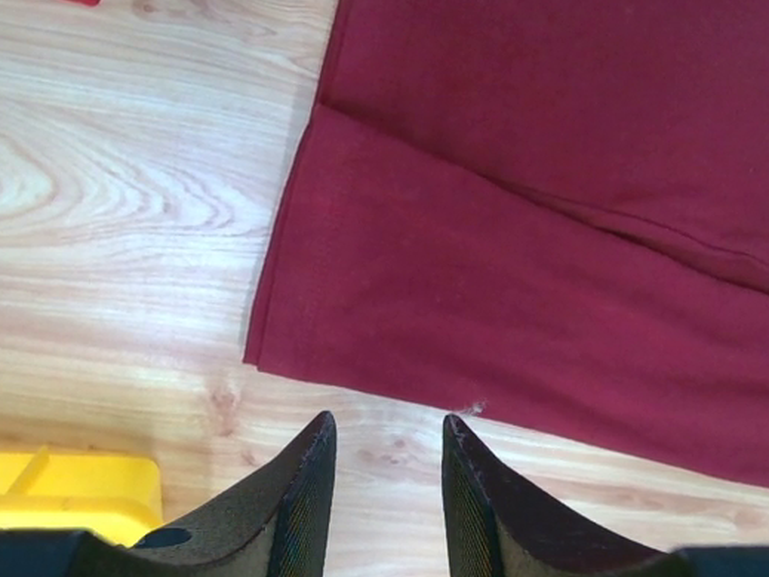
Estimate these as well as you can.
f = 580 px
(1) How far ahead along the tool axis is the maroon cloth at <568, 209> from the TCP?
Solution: Around 134 mm.
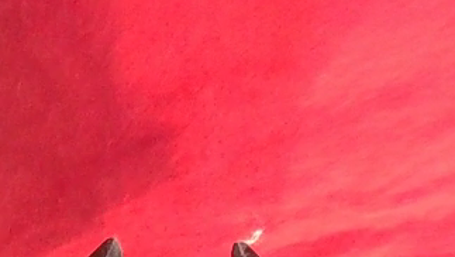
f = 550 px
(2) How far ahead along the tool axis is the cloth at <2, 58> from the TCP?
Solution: Around 24 mm.
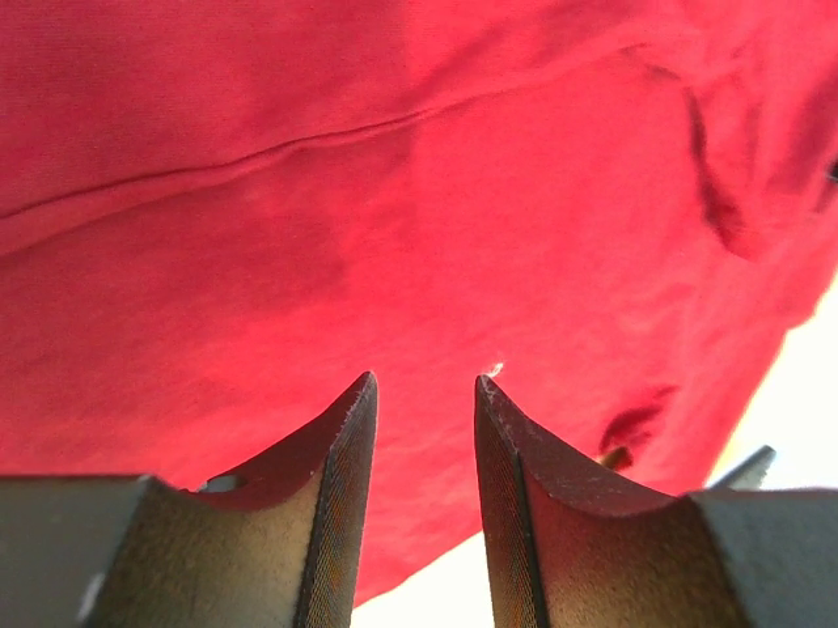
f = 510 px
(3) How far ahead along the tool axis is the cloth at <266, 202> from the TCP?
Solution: Around 39 mm.
